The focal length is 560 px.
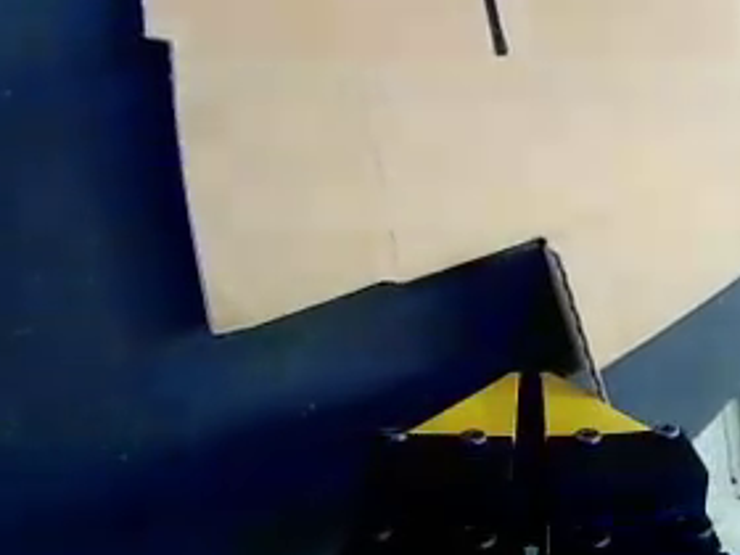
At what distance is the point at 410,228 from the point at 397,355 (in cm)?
2.6

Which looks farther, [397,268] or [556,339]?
[556,339]

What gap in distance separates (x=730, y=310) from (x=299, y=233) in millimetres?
170

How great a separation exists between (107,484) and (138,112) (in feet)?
0.215

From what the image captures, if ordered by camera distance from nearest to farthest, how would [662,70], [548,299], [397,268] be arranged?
[397,268], [548,299], [662,70]

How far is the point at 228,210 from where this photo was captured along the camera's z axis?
9.4cm

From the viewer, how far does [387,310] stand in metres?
0.115

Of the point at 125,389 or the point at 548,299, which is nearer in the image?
the point at 125,389

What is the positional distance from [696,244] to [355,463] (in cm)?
13.3

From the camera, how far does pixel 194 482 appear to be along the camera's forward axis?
97 millimetres

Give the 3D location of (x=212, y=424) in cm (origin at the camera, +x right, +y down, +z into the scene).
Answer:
(-3.0, 2.7, 9.9)

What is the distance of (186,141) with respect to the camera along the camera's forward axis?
90 mm

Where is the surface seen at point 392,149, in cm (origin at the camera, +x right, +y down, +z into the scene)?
(0.4, -2.6, 11.2)

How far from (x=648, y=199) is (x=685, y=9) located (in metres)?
0.085

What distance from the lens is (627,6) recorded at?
0.490ft

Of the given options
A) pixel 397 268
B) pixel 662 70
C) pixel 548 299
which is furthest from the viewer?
pixel 662 70

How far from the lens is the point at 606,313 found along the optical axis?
0.464 feet

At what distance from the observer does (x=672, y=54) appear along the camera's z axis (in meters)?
0.160

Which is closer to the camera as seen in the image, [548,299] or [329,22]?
[329,22]

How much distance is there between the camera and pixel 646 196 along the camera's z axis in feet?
0.496

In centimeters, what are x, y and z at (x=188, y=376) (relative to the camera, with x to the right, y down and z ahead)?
(-3.3, 1.9, 9.7)

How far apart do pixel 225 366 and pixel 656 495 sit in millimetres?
76

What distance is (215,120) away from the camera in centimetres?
9.3
